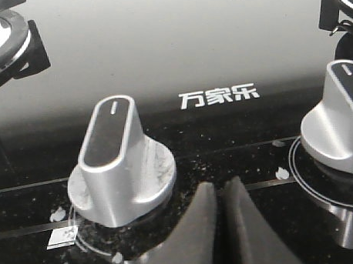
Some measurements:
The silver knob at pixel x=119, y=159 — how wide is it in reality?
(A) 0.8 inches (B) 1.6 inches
(B) 1.6 inches
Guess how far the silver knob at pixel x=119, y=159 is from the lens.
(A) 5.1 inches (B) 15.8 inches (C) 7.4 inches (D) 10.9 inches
(A) 5.1 inches
